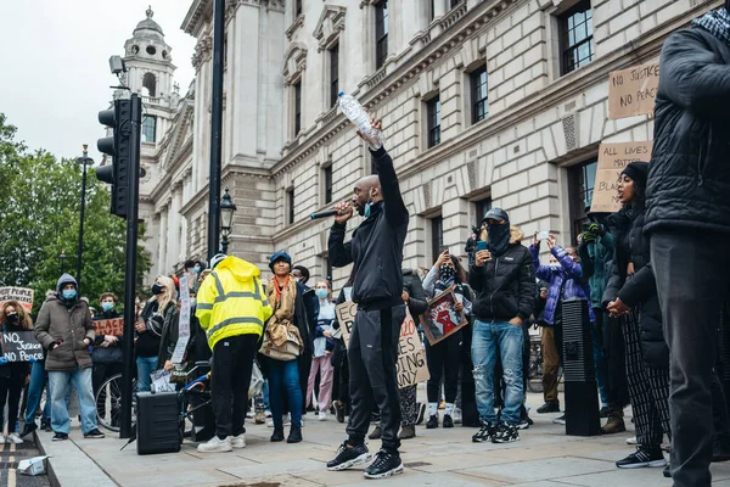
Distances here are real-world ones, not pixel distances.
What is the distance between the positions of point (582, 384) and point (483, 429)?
986mm

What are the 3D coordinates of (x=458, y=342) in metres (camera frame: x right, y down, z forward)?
(1.07, 1.14, 8.46)

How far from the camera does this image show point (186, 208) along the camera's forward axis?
45312mm

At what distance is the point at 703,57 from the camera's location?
2885 millimetres

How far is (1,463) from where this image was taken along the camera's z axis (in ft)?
25.1

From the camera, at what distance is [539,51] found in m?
18.0

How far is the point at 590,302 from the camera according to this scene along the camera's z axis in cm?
788

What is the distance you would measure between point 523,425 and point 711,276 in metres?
5.19

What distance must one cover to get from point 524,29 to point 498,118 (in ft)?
7.53

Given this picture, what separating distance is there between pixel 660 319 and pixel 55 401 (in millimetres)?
7164

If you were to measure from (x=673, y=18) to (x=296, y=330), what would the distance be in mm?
10664

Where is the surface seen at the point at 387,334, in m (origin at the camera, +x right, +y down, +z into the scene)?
(0.16, 0.65, 5.27)

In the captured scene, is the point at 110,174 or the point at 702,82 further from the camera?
the point at 110,174

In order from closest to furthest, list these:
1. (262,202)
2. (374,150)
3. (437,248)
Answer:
(374,150), (437,248), (262,202)

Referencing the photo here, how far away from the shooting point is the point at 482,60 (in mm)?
20688

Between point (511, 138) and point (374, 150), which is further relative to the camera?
point (511, 138)

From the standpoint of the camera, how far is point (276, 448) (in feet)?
22.8

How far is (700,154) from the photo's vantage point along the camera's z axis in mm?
2939

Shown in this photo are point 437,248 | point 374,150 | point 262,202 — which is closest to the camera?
point 374,150

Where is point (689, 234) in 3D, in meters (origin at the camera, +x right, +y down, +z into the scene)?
(1.30, -0.04, 2.95)

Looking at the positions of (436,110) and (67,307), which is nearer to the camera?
(67,307)

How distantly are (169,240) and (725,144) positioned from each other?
61395 mm

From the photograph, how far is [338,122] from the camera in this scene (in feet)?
95.1
